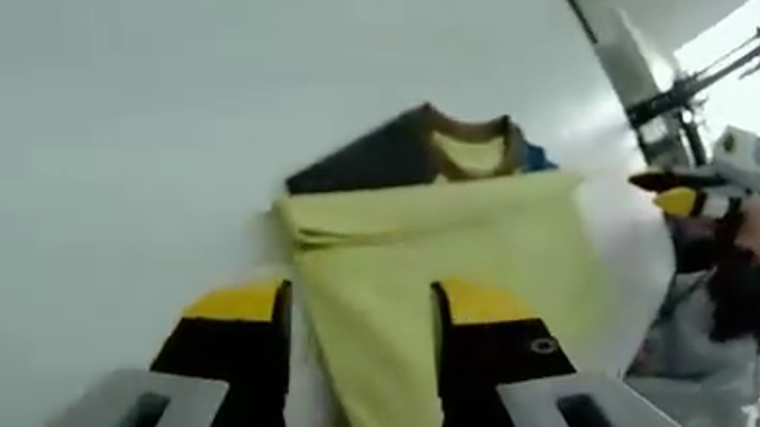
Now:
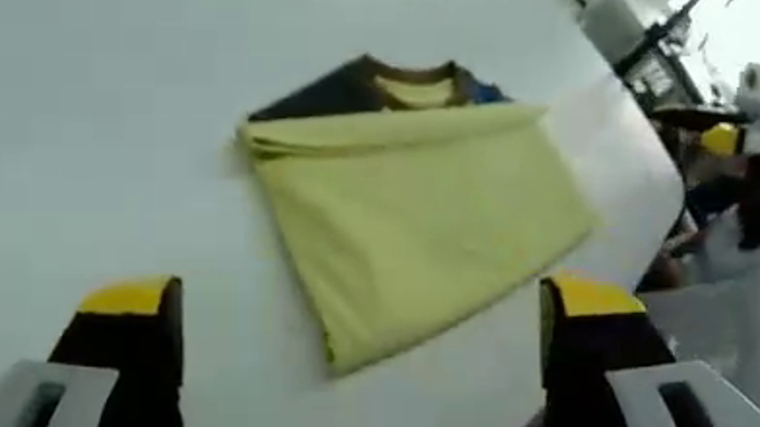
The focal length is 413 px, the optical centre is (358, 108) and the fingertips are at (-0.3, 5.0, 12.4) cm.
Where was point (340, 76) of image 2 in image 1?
[397, 127]
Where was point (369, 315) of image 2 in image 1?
out of view
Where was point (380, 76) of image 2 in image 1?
[438, 131]
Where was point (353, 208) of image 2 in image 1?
[399, 313]
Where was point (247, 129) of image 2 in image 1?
[289, 207]
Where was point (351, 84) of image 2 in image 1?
[406, 135]
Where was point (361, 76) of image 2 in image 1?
[418, 129]
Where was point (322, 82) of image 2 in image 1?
[378, 133]
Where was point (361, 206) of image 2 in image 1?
[406, 309]
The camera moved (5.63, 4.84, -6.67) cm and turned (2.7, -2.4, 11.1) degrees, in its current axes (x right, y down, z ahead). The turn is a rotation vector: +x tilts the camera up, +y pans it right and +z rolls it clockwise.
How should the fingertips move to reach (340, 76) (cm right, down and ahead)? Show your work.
Same point in image 1: (397, 127)
Lens distortion: small
Corrected for the turn = (397, 127) rotated by (-2.7, 2.4, -11.1) degrees = (419, 137)
Disparity in x = 419 - 340 = 79 px
Pixels from centre = 419 - 358 = 61 px
Depth = (focal length * move right - pixels from centre * move ahead) / disparity = (413 * 5.63 - 61 * (-6.67)) / 79 = (2325.19 - (-406.87)) / 79 = 2732.06 / 79 = 34.6 cm
Right of the camera = (x - centre x) * depth / focal length = (340 - 358) * 34.6 / 413 = -1.5 cm
Down from the camera = (y - centre y) * depth / focal length = (76 - 108) * 34.6 / 413 = -2.7 cm
Offset = (right, down, depth) - fingertips = (-1.5, -2.7, 34.6) - (-0.3, 5.0, 12.4) = (-1.2, -7.7, 22.2) cm
Between the fingers? no
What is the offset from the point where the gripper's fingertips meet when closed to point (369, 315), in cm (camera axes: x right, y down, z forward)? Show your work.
Same point in image 1: out of view, so can't triangulate
Depth by eye: about 21.5 cm
Right of the camera: about 0.6 cm
Down from the camera: about 11.8 cm
Offset = (right, down, depth) - fingertips = (0.6, 11.8, 21.5) - (-0.3, 5.0, 12.4) = (0.9, 6.8, 9.1) cm
Between the fingers? no
